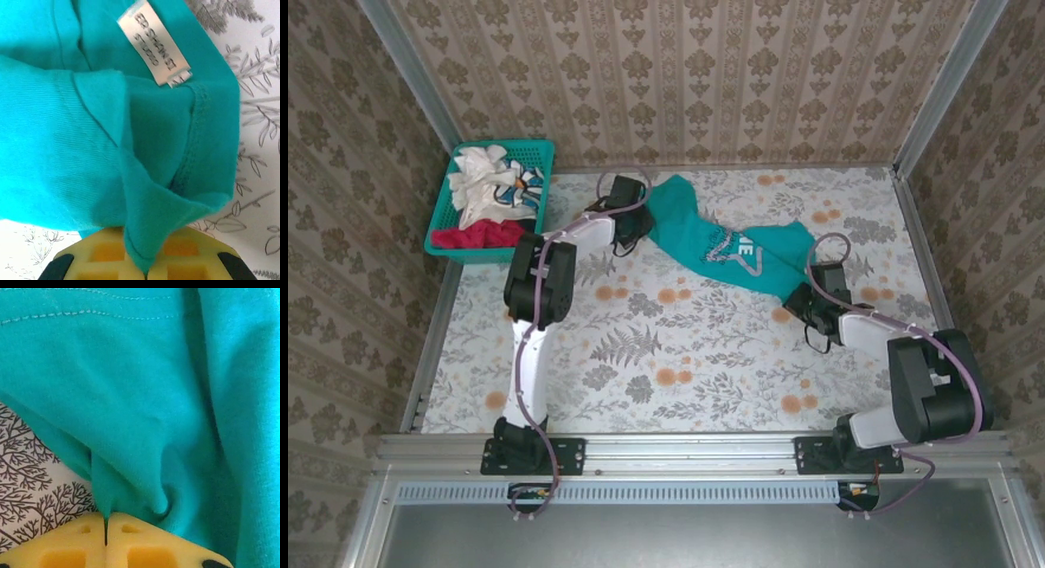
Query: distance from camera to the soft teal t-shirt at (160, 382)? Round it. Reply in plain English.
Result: I'd estimate 4 inches.
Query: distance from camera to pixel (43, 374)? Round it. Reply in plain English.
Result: I'd estimate 3 inches.
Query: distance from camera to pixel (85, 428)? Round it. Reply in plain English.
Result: I'd estimate 3 inches.
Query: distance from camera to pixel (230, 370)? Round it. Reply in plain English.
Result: I'd estimate 4 inches.
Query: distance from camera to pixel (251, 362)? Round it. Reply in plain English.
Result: I'd estimate 4 inches.
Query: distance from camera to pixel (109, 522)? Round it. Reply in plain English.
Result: I'd estimate 3 inches.
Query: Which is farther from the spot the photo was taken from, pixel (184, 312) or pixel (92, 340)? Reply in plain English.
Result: I think pixel (184, 312).
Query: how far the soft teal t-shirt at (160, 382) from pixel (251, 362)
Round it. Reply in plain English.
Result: approx 1 inch
